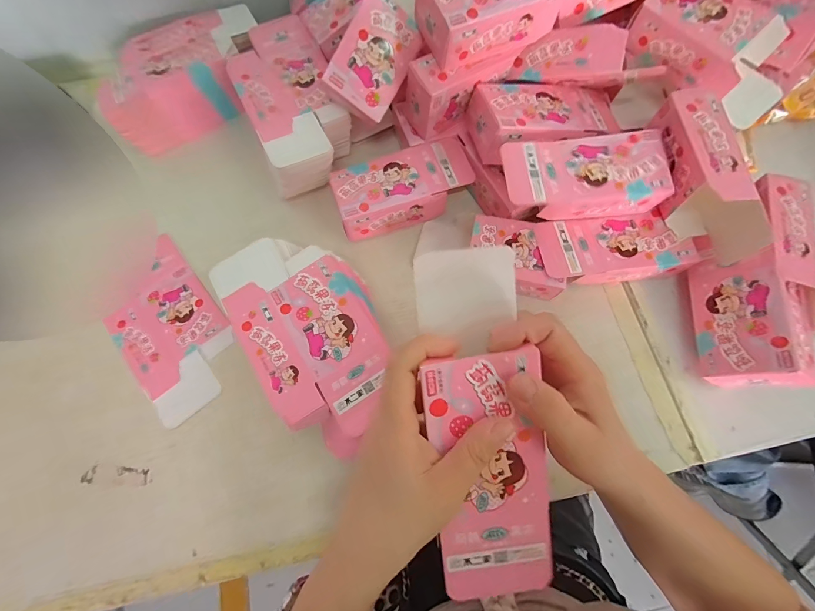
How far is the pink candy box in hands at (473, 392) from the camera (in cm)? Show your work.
Edge pixels: (471, 247), (495, 596)
Physical size ≈ 21.6 cm
Size in pixels = √((495 - 471)² + (596 - 247)²) = 350 px
Focal length ≈ 350 px
Depth = focal length × physical size / size in pixels = 350 × 21.6 / 350 = 21.6 cm
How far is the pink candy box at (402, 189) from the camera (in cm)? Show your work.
Edge pixels: (338, 210), (471, 167)
Physical size ≈ 16.8 cm
Size in pixels = √((471 - 338)² + (210 - 167)²) = 140 px
Depth = focal length × physical size / size in pixels = 350 × 16.8 / 140 = 42.0 cm
